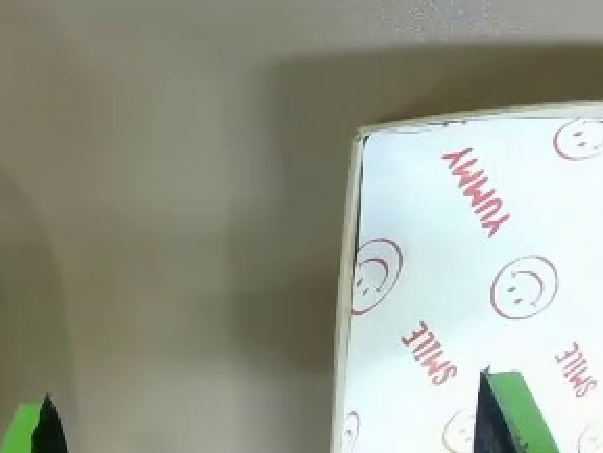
depth check: point (545, 226) vs point (32, 172), which is farther point (545, 226)
What's the distance to point (430, 372) from the camera position? [cm] Leave out the unit. 18.6
How far away from the viewer does the empty box at pixel (591, 326) sit? [cm] Leave out the unit. 18.9
Does the camera see point (539, 387) from a shorter distance than point (63, 261)? Nope.
depth from camera for point (378, 232)
[cm] Leave out the unit. 16.8
Estimate the camera's range to point (583, 253). [cm] Leave out the unit. 17.8
Q: distance between point (32, 172) and the empty box at pixel (591, 326)? [cm] Leave out the unit. 14.3
